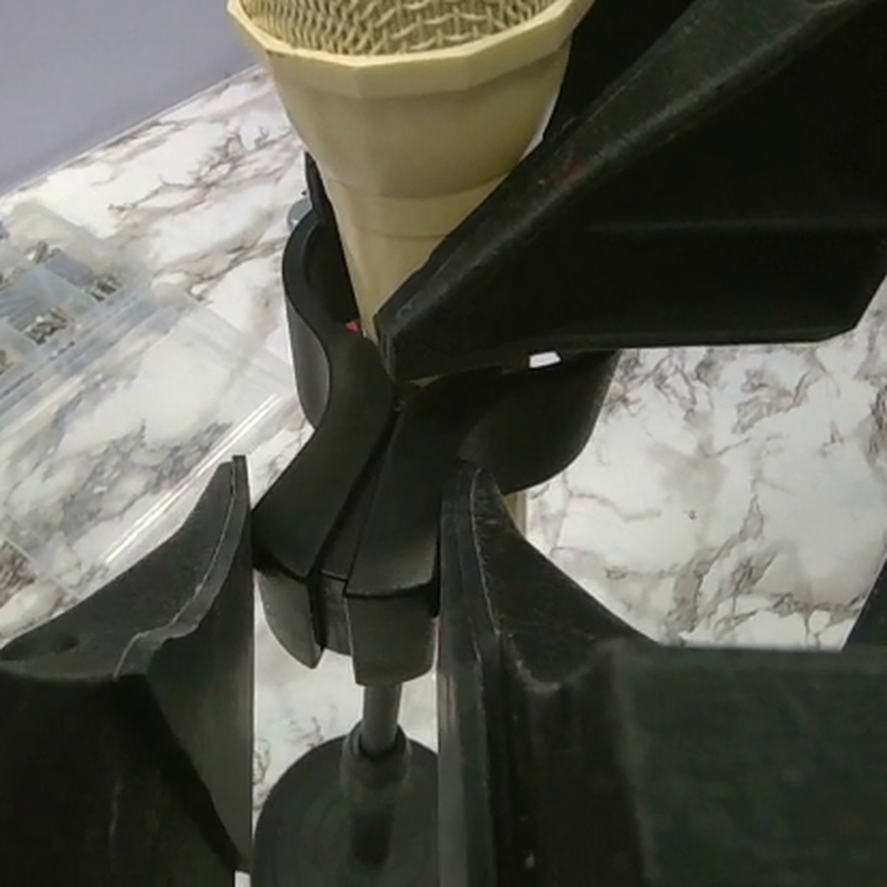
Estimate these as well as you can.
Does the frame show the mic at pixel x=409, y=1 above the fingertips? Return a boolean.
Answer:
True
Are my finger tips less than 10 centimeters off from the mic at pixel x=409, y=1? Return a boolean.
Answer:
True
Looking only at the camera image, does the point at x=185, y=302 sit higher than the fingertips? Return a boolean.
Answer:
True
